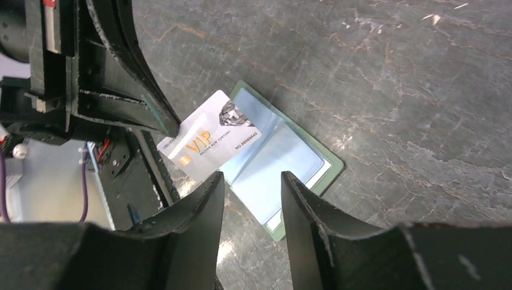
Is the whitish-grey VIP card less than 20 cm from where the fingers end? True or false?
true
